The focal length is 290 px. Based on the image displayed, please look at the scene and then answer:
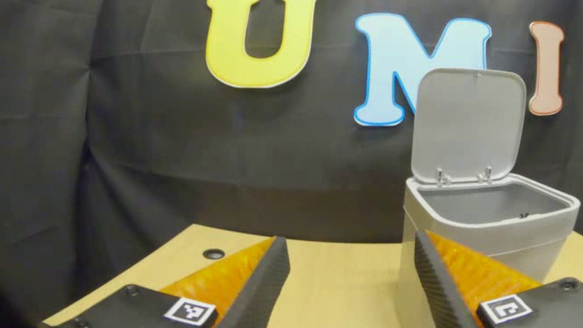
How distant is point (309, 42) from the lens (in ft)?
2.278

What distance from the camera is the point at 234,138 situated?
0.812 m

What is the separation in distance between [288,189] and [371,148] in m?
0.270

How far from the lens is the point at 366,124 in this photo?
71.3 cm

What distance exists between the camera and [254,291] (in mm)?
105

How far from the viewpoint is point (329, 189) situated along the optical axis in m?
0.793

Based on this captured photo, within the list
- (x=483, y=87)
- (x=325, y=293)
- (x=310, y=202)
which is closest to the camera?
(x=483, y=87)

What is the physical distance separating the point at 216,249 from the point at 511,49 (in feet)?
3.579

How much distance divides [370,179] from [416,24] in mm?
508

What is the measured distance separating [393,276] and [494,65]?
2.327ft

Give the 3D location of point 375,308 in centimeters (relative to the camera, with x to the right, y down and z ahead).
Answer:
(15.3, 35.8, 51.0)

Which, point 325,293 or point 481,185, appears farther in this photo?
point 325,293

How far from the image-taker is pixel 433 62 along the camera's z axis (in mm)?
617

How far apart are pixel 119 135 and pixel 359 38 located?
35.75 inches

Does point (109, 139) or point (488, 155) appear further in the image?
point (109, 139)

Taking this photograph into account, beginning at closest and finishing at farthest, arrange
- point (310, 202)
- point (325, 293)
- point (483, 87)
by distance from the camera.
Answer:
point (483, 87)
point (325, 293)
point (310, 202)

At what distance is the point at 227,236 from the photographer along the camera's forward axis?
0.889 metres

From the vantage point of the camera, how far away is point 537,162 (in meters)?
0.622

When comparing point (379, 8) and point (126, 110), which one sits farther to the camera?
point (126, 110)

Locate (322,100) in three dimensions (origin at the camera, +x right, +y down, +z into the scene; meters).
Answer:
(0.080, -0.191, 0.728)

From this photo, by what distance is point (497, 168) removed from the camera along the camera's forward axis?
0.468 meters

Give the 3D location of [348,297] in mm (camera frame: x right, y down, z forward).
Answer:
(107, 347, 566)

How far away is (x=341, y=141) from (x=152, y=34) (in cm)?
75.2
